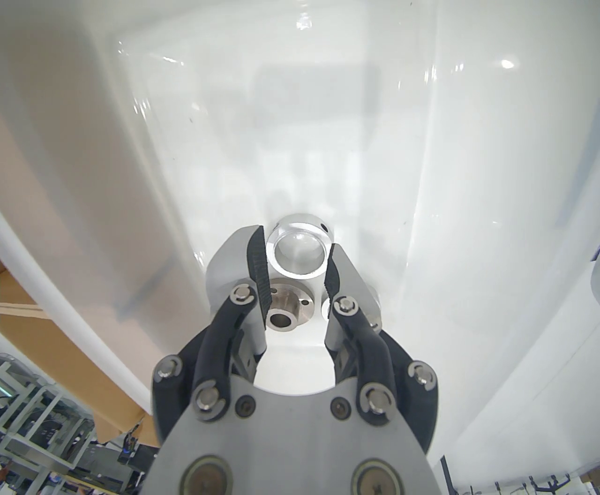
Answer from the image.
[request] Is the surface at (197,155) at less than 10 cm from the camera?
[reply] No.
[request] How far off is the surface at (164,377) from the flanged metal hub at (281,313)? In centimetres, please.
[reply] Approx. 12.8 cm.
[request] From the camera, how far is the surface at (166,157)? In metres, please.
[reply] Approx. 0.148 m.
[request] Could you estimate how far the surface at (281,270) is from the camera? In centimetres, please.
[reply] Approx. 17.0 cm.
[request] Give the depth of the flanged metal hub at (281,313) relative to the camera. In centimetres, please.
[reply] Approx. 19.2 cm.
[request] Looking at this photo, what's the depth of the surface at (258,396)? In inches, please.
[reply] Approx. 2.4 in.
